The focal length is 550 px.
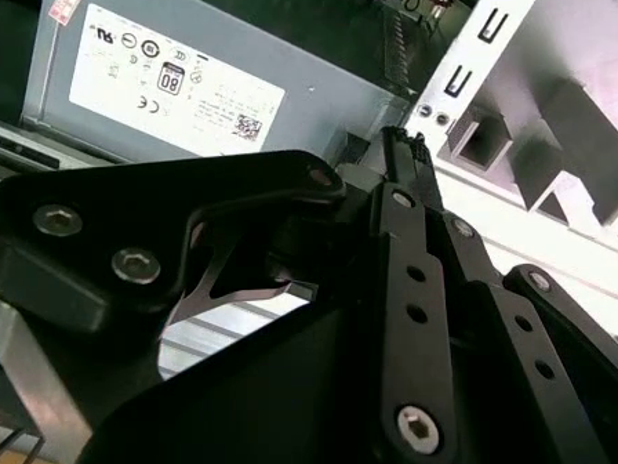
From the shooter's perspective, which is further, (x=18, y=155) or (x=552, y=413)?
(x=18, y=155)

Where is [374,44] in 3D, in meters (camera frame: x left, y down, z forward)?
(-0.031, -0.087, 0.248)

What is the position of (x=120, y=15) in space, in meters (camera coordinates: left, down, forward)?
(0.069, -0.080, 0.201)

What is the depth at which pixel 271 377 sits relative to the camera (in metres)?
0.073

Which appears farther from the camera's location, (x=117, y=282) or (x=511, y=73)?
(x=511, y=73)

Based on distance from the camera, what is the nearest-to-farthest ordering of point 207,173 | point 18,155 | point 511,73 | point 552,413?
1. point 552,413
2. point 207,173
3. point 18,155
4. point 511,73

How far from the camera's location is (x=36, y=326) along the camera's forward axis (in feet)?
0.252

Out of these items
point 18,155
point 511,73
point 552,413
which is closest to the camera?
point 552,413

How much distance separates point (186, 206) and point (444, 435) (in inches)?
2.10

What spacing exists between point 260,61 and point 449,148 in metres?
0.184

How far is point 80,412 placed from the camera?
0.070 metres

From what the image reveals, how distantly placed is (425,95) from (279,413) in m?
0.147

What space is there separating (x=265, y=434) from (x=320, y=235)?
0.054 meters

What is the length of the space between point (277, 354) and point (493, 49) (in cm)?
14.4

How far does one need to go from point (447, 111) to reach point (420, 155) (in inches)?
1.95

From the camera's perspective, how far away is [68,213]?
81 millimetres

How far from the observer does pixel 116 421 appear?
0.201 feet

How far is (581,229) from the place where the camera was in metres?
0.416

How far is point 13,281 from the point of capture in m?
0.075

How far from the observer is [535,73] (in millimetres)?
345

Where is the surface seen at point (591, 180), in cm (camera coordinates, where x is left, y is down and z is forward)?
(-14.9, -2.7, 27.4)

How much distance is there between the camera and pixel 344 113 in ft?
0.700
